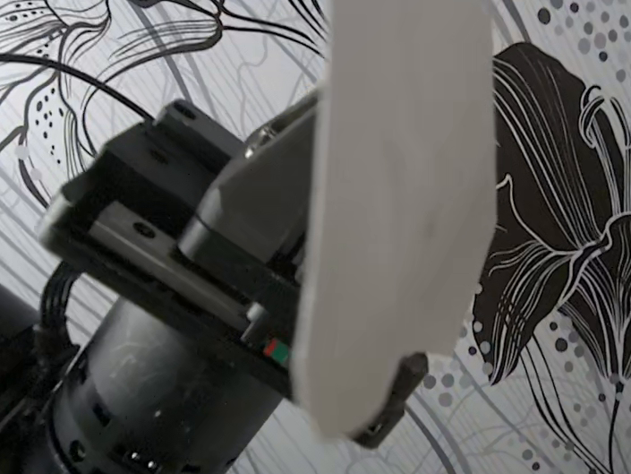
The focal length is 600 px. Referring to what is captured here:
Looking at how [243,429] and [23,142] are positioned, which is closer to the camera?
[243,429]

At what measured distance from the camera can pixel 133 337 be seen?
7.00 inches

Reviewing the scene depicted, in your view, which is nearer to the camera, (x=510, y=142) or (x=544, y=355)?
(x=510, y=142)

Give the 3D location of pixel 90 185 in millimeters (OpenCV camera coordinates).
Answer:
(-54, -13, 161)

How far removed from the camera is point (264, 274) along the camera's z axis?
152 millimetres

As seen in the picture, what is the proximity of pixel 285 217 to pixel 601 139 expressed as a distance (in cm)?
55.4

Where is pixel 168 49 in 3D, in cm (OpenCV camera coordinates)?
(-12.8, -15.9, 56.7)

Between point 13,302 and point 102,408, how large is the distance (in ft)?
0.170

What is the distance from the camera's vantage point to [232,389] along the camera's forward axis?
17.4 centimetres

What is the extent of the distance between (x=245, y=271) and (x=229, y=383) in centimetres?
3.7

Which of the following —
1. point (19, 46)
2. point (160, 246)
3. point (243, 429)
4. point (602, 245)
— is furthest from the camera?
point (602, 245)

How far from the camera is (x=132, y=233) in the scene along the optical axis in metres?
0.159

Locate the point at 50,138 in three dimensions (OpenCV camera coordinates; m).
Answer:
(-0.229, -0.083, 0.579)

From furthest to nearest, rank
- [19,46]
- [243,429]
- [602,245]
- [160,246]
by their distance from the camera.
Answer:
[602,245]
[19,46]
[243,429]
[160,246]

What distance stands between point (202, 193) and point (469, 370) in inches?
20.84

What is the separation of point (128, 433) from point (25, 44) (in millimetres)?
475

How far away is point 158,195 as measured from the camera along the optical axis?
168mm

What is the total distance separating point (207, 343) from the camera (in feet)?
0.533

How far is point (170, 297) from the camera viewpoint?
0.526ft

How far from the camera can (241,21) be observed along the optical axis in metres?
0.564

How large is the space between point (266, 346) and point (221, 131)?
6.9 centimetres

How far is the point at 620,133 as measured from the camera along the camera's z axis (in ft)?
1.959
